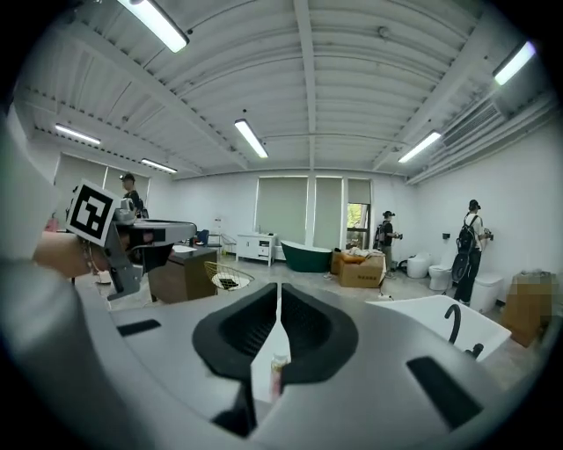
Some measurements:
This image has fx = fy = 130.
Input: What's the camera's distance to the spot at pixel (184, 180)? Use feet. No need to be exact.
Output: 15 feet
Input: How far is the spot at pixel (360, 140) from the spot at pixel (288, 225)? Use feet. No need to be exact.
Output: 9 feet
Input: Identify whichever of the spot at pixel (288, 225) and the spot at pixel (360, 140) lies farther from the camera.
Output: the spot at pixel (288, 225)
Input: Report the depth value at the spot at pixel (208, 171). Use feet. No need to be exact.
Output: 13 feet
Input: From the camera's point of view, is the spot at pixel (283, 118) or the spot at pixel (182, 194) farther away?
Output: the spot at pixel (182, 194)
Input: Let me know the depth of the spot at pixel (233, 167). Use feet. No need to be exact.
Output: 12 feet
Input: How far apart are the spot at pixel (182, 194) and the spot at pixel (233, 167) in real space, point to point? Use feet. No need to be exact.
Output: 8 feet
